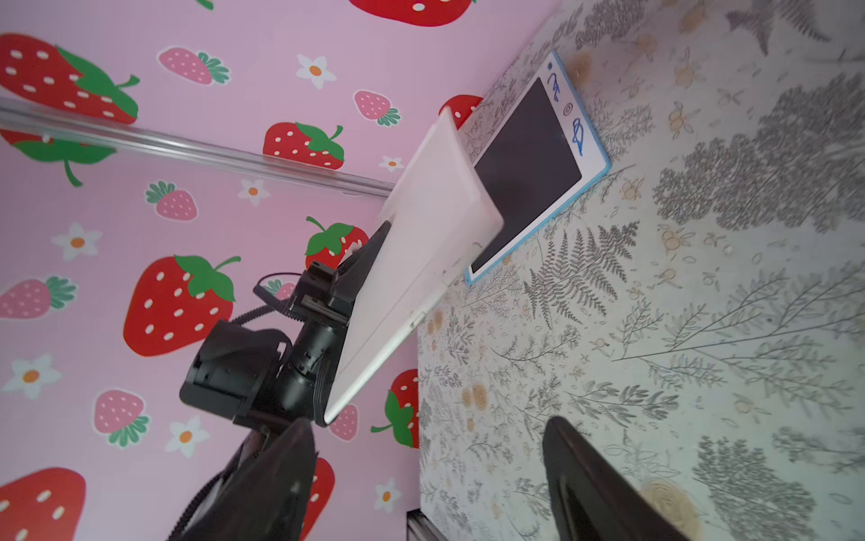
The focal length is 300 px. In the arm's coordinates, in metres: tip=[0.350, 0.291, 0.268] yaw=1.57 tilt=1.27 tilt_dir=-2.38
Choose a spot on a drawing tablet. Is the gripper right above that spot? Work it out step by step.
Drawing tablet: at (528, 174)
Going straight down, the gripper lands at: (793, 407)
Offset right in the picture ≈ -0.188 m
Offset up in the picture ≈ 0.265 m
Picture right, in the arm's axes = (cos(yaw), sin(yaw)) = (cos(1.57), sin(1.57)) = (0.001, 1.000)
Picture up, in the arm's axes = (-sin(yaw), cos(yaw)) = (-1.000, 0.001)
Move = offset right · picture right + offset up · picture up = -0.188 · (0.001, 1.000) + 0.265 · (-1.000, 0.001) = (-0.265, -0.188) m
Goal = tip + move = (0.350, 0.291) + (-0.265, -0.188) = (0.085, 0.103) m
Length of the move = √((-0.265)² + (-0.188)²) = 0.325 m
Lined up (within 0.02 m)? 0.325 ≥ 0.02, so no
